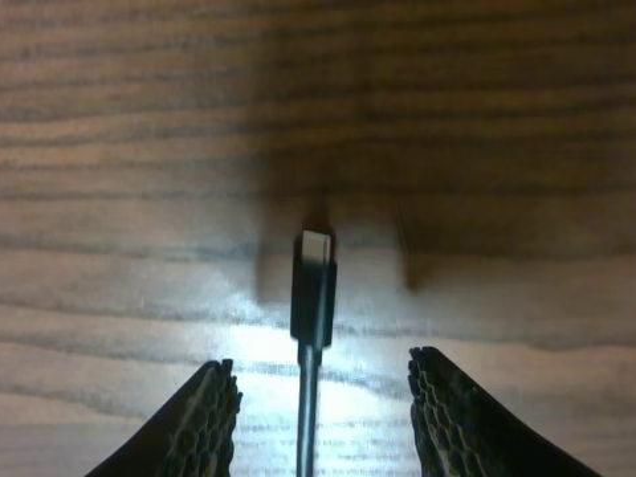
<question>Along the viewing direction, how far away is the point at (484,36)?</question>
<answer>97 mm</answer>
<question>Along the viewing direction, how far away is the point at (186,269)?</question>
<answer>114 mm</answer>
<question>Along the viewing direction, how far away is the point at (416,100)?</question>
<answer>101 mm</answer>
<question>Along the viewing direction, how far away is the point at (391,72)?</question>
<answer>99 mm</answer>
